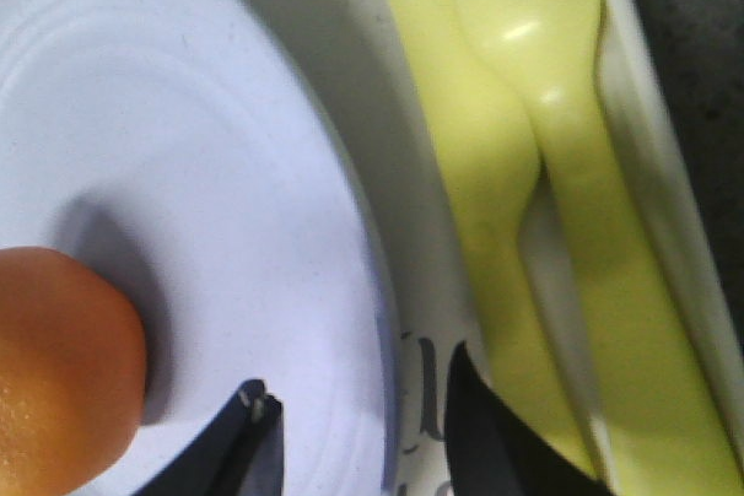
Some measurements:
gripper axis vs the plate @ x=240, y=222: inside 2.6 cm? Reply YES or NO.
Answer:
NO
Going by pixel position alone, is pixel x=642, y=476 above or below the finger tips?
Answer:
Below
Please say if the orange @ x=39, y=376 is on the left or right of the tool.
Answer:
Left
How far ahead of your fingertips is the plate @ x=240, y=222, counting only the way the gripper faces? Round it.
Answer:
7 cm
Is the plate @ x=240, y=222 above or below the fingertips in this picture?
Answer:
Above
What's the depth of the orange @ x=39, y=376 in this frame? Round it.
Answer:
16 cm
